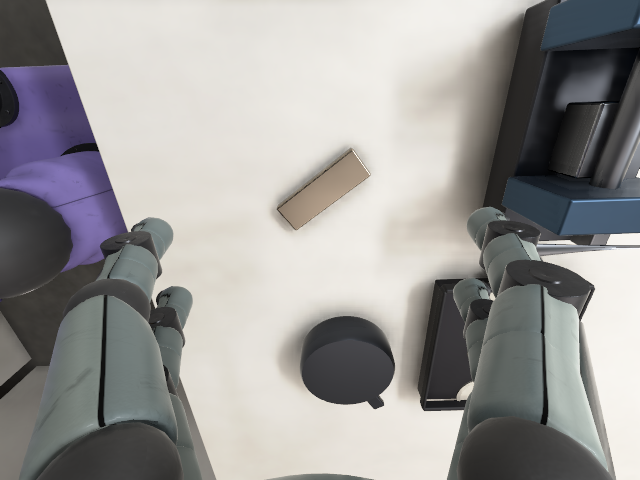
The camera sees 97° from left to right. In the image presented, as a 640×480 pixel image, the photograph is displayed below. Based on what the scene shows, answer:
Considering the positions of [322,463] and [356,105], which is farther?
[322,463]

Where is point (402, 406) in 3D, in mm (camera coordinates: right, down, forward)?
(120, 241, 410)

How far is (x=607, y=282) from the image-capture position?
12.54 inches

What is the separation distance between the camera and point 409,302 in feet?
1.083

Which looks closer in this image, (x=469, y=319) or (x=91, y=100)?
(x=469, y=319)

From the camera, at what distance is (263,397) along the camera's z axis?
15.79 inches

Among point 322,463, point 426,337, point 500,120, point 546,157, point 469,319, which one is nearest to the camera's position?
point 469,319

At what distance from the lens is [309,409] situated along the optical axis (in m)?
0.412

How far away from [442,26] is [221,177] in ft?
0.724

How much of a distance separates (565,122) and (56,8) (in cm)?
39.1

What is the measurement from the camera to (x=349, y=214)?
283mm

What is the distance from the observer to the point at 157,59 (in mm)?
227

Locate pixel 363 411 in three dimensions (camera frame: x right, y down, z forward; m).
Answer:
(0.064, 0.252, 0.414)

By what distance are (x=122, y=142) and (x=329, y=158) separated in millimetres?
187

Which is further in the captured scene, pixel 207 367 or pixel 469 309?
pixel 207 367

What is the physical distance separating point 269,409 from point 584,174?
0.447 metres

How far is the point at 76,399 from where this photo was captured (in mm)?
44

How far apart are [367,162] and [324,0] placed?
0.411 ft

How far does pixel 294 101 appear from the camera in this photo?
240 mm

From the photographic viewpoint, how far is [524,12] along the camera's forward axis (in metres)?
0.214

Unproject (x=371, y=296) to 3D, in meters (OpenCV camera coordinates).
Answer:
(0.059, 0.065, 0.326)

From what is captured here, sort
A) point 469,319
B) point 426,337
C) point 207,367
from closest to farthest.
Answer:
point 469,319 → point 426,337 → point 207,367

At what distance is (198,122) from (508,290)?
26.0 cm
